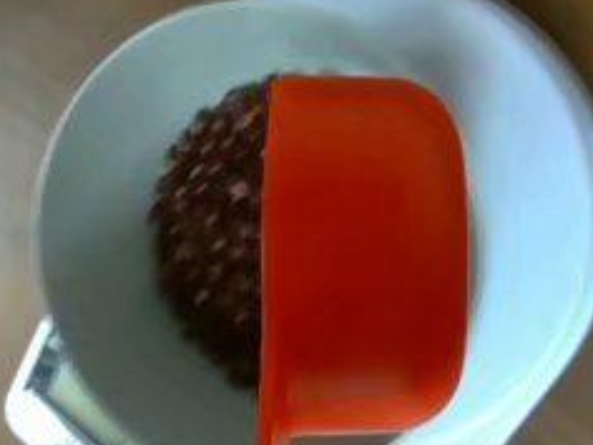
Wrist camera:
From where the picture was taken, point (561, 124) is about 22 centimeters away.
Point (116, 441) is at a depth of 30 centimeters.
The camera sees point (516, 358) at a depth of 23 centimeters.
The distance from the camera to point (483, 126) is 22 centimeters.
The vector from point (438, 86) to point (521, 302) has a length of 6 centimeters.
